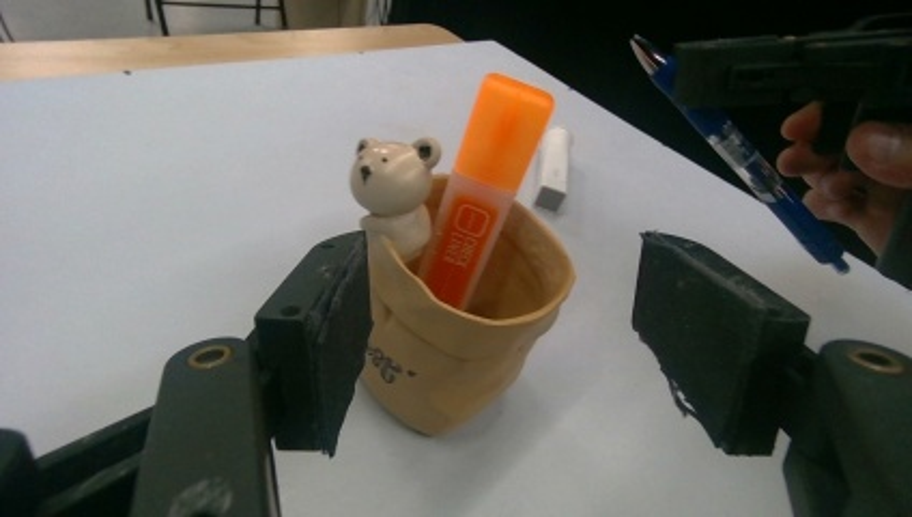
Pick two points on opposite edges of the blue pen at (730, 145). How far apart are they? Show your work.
Real size ≈ 14.9 cm
Edges: (633, 36), (845, 272)
Apparent size = sqrt((845 - 633)^2 + (272 - 36)^2) = 317 px
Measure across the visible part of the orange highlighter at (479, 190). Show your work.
Real size ≈ 2.4 cm
Edges: (450, 179), (510, 203)
Apparent size = sqrt((510 - 450)^2 + (203 - 179)^2) = 65 px
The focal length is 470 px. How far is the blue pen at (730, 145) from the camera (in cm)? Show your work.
Depth = focal length * real size / apparent size = 470 * 14.9 / 317 = 22.1 cm
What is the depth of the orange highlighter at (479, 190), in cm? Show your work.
Depth = focal length * real size / apparent size = 470 * 2.4 / 65 = 17.4 cm
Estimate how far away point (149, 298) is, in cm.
20.5
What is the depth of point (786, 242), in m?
0.387
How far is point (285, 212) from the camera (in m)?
0.266
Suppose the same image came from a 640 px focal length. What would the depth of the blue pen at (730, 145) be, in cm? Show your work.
Depth = focal length * real size / apparent size = 640 * 14.9 / 317 = 30.1 cm
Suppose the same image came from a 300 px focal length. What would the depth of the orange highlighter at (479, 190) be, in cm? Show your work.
Depth = focal length * real size / apparent size = 300 * 2.4 / 65 = 11.1 cm
